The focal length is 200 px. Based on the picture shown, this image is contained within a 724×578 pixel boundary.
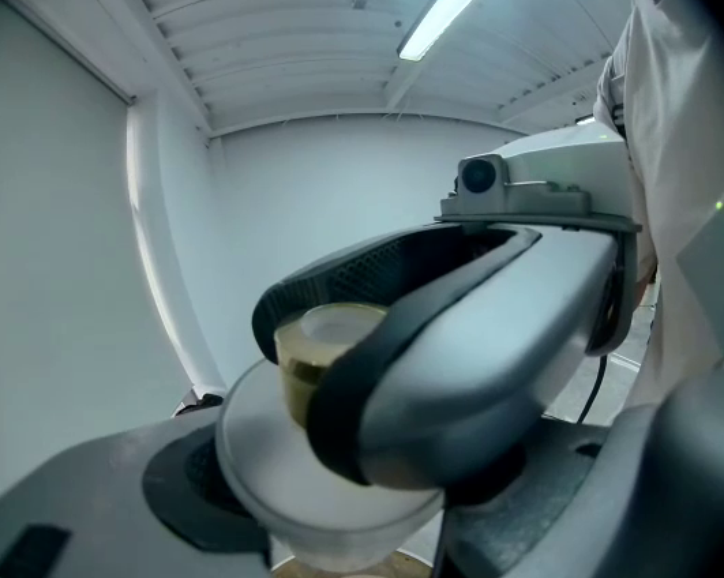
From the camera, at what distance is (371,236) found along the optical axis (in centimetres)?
240.7

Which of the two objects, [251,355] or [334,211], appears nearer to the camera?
[251,355]

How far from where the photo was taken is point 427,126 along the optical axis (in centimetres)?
244.4

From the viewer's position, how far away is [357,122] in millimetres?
2167

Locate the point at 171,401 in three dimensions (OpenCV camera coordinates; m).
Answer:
(-1.014, 0.606, 0.736)

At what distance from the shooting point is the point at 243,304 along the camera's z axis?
1953mm

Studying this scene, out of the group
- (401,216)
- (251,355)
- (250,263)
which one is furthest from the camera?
(401,216)

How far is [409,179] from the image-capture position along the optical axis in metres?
2.47

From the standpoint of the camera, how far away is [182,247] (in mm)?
985

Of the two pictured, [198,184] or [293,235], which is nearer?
[198,184]

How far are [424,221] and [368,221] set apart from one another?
771 millimetres

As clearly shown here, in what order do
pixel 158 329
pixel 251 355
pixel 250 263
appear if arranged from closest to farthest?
pixel 158 329 < pixel 251 355 < pixel 250 263

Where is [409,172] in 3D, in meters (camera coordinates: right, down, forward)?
(0.633, -1.495, 2.454)

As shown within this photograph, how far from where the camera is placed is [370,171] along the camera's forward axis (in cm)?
230.0

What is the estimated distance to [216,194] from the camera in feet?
5.80

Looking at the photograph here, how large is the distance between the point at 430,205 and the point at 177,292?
2821 mm

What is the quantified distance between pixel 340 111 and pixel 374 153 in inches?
25.30

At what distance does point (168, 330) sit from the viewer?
0.92 m

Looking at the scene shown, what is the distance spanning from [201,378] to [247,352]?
2.180 ft

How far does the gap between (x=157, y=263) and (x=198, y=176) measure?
1017mm

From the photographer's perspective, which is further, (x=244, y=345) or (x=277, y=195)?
(x=277, y=195)

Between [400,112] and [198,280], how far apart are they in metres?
2.89

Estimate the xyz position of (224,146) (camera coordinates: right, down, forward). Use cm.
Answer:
(-148.6, -163.3, 174.0)
